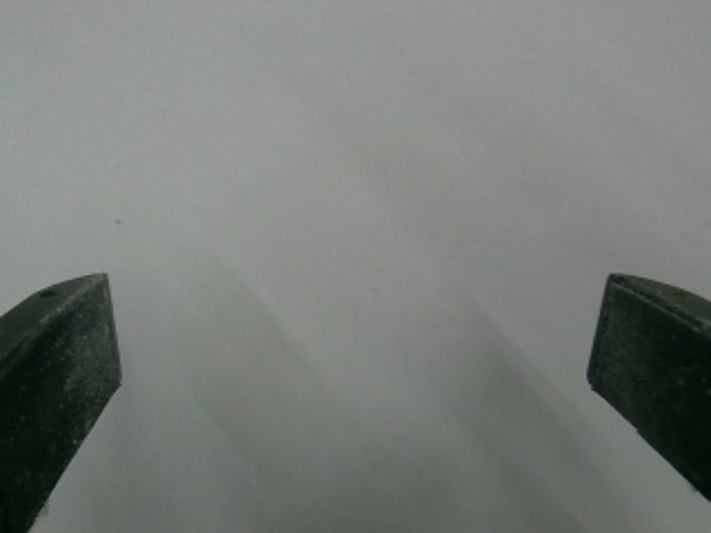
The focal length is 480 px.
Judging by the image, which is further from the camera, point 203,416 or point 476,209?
point 476,209

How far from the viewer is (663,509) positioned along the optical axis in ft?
0.35

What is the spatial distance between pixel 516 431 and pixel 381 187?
6.7 cm

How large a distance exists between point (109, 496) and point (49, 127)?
0.10 meters

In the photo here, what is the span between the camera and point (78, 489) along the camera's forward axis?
100 millimetres

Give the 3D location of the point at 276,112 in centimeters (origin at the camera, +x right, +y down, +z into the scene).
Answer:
(-2.2, -4.3, 13.4)

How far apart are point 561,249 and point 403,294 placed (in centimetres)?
4.2

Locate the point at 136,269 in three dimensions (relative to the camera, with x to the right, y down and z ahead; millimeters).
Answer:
(-55, 1, 117)

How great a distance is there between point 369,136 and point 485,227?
40 millimetres

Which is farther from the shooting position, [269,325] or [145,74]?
[145,74]

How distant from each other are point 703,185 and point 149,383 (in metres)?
0.15

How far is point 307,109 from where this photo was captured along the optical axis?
0.444 feet

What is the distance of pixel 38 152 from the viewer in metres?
0.12

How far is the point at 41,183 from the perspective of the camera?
12.3 cm

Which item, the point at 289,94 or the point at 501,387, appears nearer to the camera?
the point at 501,387

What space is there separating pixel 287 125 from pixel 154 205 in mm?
42

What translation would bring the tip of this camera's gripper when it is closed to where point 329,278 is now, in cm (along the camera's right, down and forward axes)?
(-0.6, -0.3, 0.6)

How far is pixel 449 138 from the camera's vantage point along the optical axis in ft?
0.44

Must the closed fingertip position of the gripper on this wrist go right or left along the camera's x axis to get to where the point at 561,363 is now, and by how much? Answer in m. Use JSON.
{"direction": "right", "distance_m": 0.048}

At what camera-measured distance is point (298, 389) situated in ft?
0.36

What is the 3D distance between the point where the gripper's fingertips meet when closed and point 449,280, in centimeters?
2.5

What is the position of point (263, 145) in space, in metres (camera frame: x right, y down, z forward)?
(-0.025, -0.033, 0.130)

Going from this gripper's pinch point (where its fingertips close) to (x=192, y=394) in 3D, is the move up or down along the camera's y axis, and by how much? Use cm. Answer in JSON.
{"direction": "down", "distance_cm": 2.3}

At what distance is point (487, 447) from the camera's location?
0.357 ft

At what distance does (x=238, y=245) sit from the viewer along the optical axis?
12.1 centimetres
